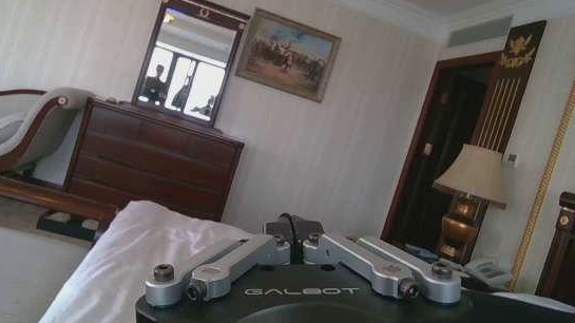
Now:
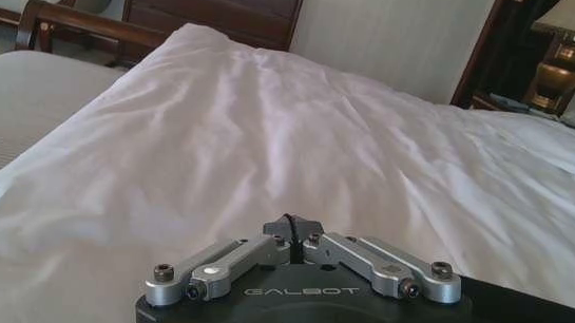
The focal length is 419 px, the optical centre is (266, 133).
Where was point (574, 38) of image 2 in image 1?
[467, 196]
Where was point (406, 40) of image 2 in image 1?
[335, 186]
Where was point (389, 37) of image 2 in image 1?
[320, 183]
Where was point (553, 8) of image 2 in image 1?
[447, 171]
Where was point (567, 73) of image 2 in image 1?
[465, 226]
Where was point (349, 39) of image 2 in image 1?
[284, 184]
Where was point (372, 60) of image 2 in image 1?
[306, 204]
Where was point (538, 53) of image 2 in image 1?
[448, 199]
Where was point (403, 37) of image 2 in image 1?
[332, 183]
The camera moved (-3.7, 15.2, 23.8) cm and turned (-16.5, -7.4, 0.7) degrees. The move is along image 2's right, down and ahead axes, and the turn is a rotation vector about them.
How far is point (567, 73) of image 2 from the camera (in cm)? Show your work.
Same point in image 1: (465, 226)
Lens distortion: small
Without the rotation = (465, 226) rotated by (16.5, 7.4, -0.7) degrees = (531, 103)
Disparity in x = 531 - 567 = -36 px
Pixels from centre = 531 - 266 = 265 px
Depth = (focal length · move right - pixels from centre · move ahead) / disparity = (419 · (-3.7) - 265 · 23.8) / (-36) = (-1550.3 - 6307) / (-36) = -7857.3 / (-36) = 218.3 cm
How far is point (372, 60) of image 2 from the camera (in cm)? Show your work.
Same point in image 1: (306, 204)
Lens distortion: small
Without the rotation = (306, 204) rotated by (16.5, 7.4, -0.7) degrees = (362, 82)
Disparity in y = 82 - 60 = 22 px
Pixels from centre = 82 - 133 = -51 px
Depth = (focal length · move down - pixels from centre · move ahead) / disparity = (419 · 15.2 - (-51) · 23.8) / 22 = (6368.8 - (-1213.8)) / 22 = 7582.6 / 22 = 344.7 cm
